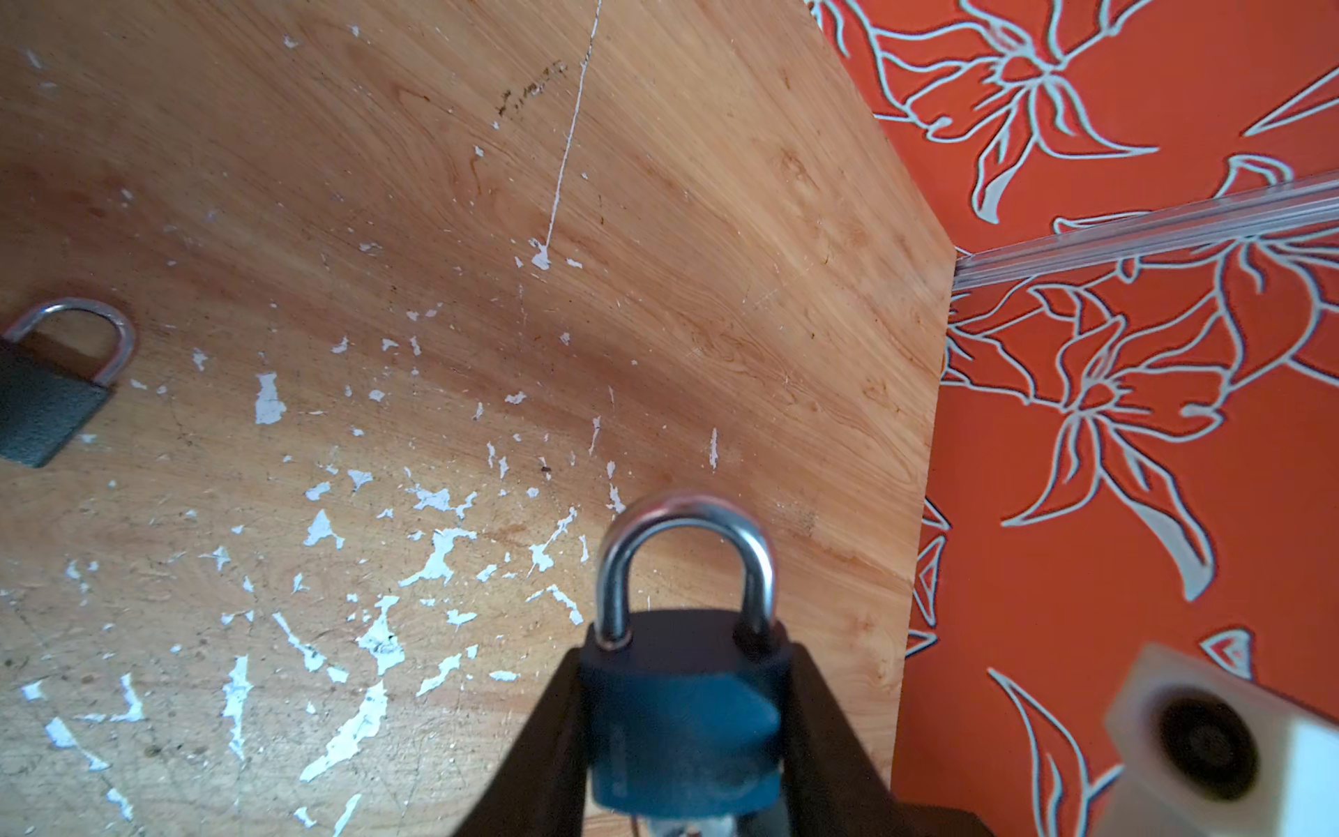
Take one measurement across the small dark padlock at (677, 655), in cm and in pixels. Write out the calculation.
True span ~ 3.7 cm
Opposite edges: (583, 647), (789, 665)
Span in pixels = sqrt((789 - 583)**2 + (665 - 647)**2) = 207 px
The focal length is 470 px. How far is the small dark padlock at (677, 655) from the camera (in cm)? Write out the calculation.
Distance from the camera = focal length * true span / span in pixels = 470 * 3.7 / 207 = 8.4 cm
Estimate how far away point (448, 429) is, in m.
0.24
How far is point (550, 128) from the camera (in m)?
0.28
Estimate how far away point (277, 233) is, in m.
0.20
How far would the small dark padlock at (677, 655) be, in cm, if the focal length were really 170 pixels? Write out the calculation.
Distance from the camera = focal length * true span / span in pixels = 170 * 3.7 / 207 = 3.0 cm
